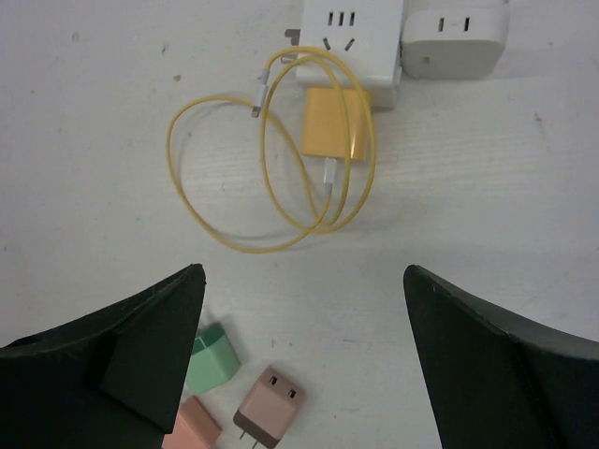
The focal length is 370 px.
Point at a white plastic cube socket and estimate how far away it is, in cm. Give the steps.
Pixel: (459, 42)
Edges: (401, 43), (504, 43)
Size in pixels = 504 − 401 = 103 px
Physical size ≈ 5.4 cm
Distance from the camera = focal length × physical size / size in pixels = 370 × 5.4 / 103 = 19.4 cm
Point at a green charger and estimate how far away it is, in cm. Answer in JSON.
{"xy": [215, 364], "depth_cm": 28.9}
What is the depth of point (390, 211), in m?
0.27
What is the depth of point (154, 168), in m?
0.31
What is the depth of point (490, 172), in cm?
25.4
